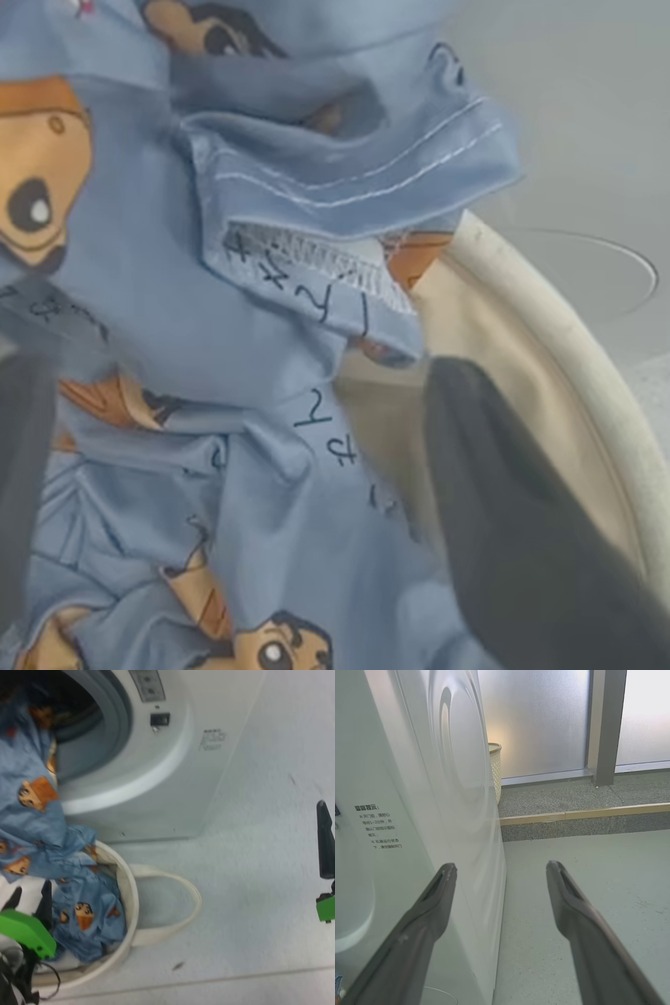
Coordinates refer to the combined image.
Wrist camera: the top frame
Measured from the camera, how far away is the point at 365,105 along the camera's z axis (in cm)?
14.2

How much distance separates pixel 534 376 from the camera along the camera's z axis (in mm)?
211

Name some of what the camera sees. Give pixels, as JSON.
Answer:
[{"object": "clothes", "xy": [233, 564]}]

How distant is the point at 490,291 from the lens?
0.693ft

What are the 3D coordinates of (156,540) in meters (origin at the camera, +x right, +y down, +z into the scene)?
(-0.041, 0.047, 0.216)

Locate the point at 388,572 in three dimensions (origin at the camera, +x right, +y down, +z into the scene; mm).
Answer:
(11, 51, 207)

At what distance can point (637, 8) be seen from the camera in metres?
0.22

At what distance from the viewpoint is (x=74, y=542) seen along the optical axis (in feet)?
0.70

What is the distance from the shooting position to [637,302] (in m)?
0.40

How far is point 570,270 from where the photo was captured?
372 millimetres

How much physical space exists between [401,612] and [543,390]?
0.06 meters

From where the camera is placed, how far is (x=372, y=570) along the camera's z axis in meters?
0.20
